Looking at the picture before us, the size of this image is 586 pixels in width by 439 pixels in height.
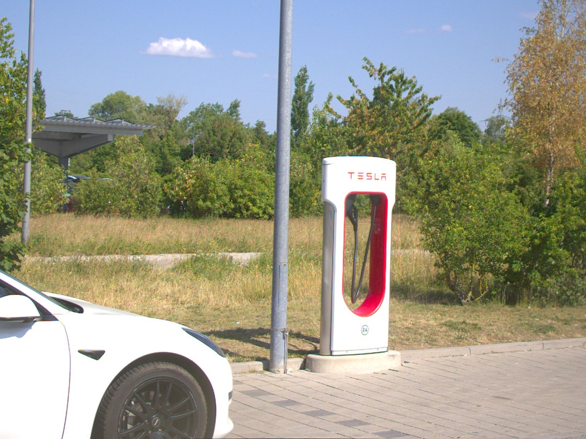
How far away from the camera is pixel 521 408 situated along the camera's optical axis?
31.3 ft

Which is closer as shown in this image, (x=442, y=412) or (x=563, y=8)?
(x=442, y=412)

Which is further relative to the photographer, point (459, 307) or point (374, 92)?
point (374, 92)

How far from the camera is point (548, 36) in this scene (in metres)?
36.0

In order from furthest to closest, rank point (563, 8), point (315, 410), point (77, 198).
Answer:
point (563, 8)
point (77, 198)
point (315, 410)

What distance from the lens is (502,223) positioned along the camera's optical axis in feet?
48.3

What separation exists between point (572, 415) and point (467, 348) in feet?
9.24

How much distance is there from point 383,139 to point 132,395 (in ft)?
119

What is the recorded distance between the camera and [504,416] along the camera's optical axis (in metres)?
9.19

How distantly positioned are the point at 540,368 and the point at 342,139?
30850 mm

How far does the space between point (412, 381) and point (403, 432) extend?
2033 mm

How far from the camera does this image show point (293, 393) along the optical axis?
9.74 m

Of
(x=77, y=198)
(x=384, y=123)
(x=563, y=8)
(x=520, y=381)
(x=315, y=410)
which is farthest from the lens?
(x=384, y=123)

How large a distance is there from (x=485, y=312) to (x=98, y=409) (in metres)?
8.55

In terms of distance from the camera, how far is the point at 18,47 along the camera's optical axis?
33.6 m

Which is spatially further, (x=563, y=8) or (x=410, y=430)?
(x=563, y=8)

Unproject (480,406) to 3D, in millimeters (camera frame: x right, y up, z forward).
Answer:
(1430, -1416, 9589)

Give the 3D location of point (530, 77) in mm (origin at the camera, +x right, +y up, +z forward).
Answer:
(6859, 4096, 36340)

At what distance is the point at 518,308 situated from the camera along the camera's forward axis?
15.3 meters

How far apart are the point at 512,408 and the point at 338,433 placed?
176 cm

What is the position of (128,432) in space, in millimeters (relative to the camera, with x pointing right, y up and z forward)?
(-873, -1123, 6656)

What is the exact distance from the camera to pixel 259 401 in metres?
9.37

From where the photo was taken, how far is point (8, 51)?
33549mm
